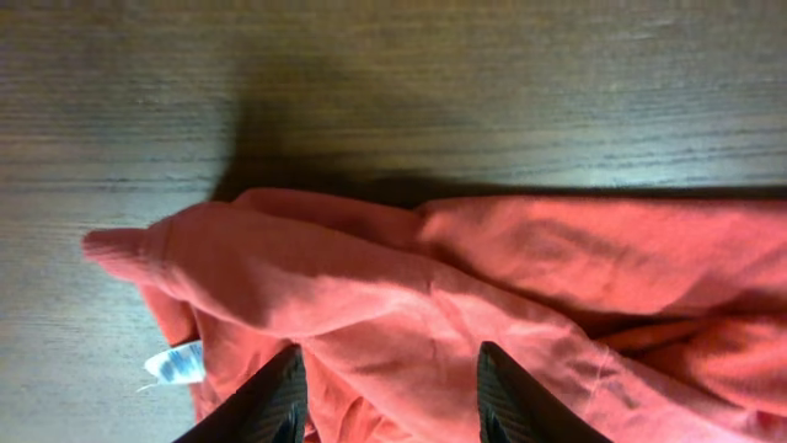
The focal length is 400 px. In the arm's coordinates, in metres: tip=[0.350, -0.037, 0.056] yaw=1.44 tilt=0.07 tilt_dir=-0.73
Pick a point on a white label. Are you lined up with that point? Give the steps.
White label: at (172, 362)
Where the gripper would land: (396, 266)
Error right in the picture ≈ -0.099 m
Error up in the picture ≈ -0.067 m
Picture right, in the arm's axes = (cos(yaw), sin(yaw)) = (cos(1.44), sin(1.44)) = (0.130, 0.991)
Picture up, in the arm's axes = (-sin(yaw), cos(yaw)) = (-0.991, 0.130)
Move = error right × picture right + error up × picture up = -0.099 × (0.130, 0.991) + (-0.067) × (-0.991, 0.130) = (0.054, -0.107) m
Goal = tip + move = (0.350, -0.037) + (0.054, -0.107) = (0.404, -0.144) m
Distance to move = √(0.054² + (-0.107)²) = 0.120 m
Lined up (within 0.02 m)? 0.120 ≥ 0.02, so no
